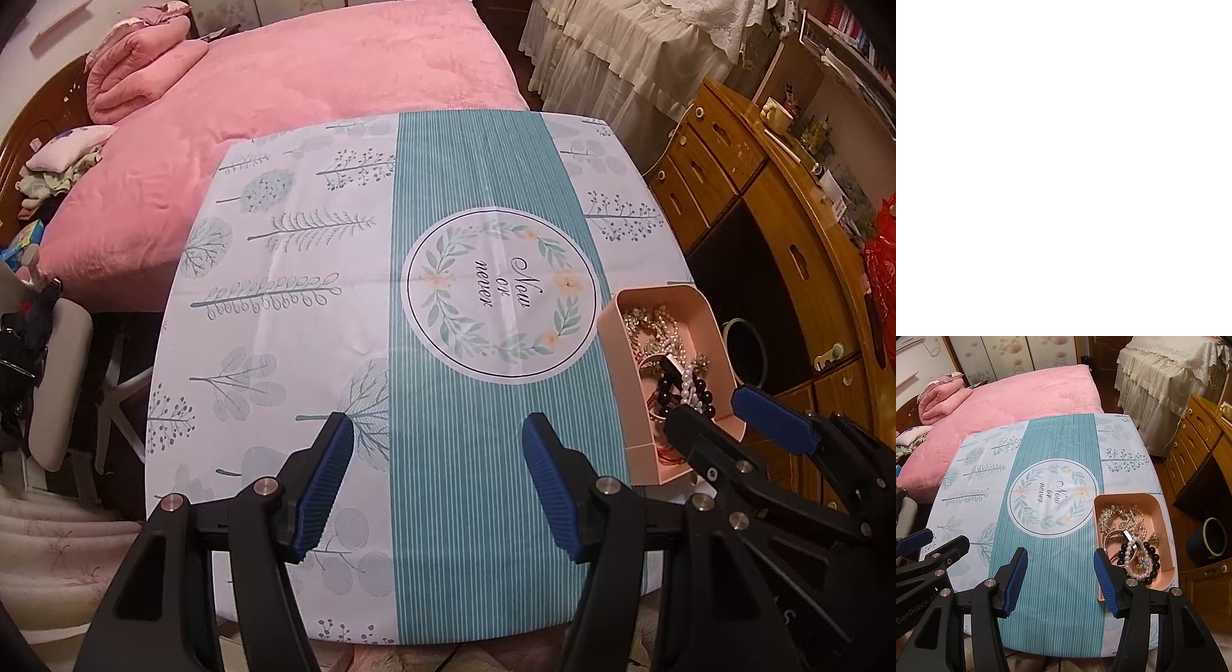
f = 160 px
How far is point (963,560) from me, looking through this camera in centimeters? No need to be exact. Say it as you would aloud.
thirty centimetres
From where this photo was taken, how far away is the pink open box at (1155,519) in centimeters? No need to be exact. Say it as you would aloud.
twenty-eight centimetres
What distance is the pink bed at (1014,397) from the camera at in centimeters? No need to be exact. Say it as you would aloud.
ninety-eight centimetres
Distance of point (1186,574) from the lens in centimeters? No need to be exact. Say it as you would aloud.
sixty-nine centimetres
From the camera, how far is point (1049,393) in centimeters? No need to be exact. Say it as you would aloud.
ninety-one centimetres
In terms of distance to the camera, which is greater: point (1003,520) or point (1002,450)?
point (1002,450)
